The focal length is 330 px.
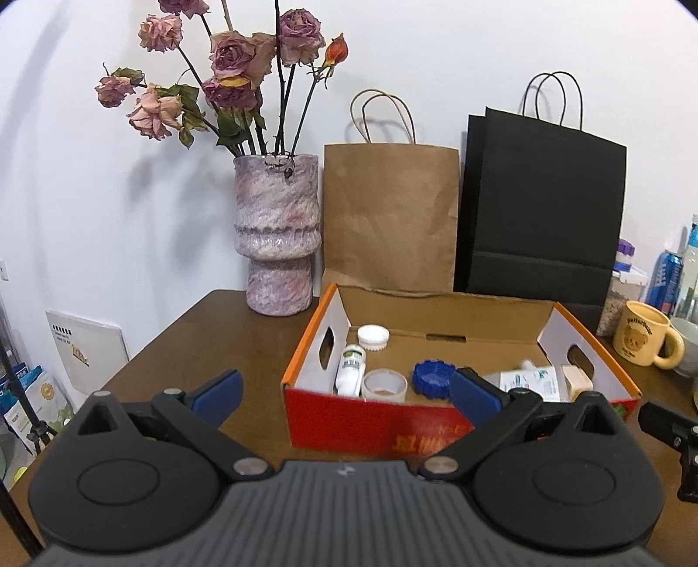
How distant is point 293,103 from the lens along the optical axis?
48.1cm

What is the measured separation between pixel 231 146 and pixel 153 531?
475 millimetres

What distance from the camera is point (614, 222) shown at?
366 mm

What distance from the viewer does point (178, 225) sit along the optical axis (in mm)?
592

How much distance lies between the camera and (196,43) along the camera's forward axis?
0.45 metres

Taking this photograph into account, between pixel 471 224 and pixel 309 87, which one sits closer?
pixel 471 224

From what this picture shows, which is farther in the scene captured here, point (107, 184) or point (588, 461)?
point (107, 184)

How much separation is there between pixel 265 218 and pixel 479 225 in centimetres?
29.0

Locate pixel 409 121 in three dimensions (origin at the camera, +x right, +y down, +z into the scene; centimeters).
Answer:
(10.2, -27.6, 47.2)

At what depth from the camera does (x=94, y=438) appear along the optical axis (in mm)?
54

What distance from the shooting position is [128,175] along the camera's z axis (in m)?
0.56

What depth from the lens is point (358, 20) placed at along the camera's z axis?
1.344 feet

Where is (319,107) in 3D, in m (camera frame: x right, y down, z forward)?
(-0.047, -0.306, 0.481)

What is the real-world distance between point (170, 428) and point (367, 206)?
44.2 centimetres

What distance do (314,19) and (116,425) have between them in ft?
1.32

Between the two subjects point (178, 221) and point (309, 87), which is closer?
point (309, 87)

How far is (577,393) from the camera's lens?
0.27m
